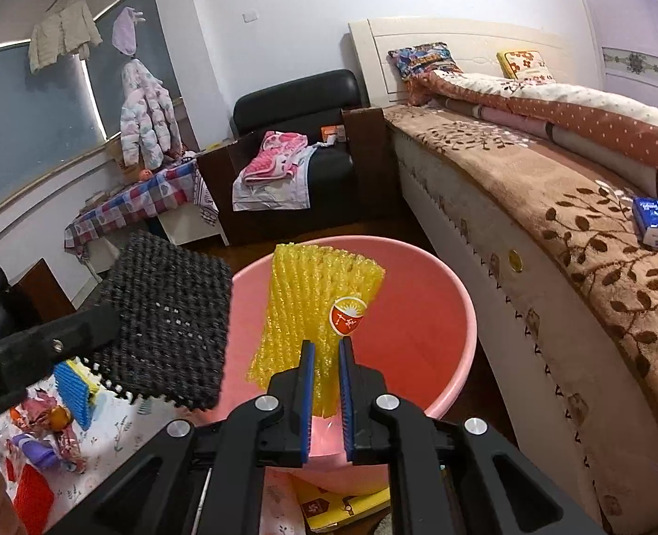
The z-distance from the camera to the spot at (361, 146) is 46.6in.
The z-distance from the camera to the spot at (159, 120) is 55.2in.
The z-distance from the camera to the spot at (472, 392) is 22.3in.
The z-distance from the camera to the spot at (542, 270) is 12.4in.
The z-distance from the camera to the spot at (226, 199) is 52.7in.
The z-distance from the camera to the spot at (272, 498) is 7.9in.
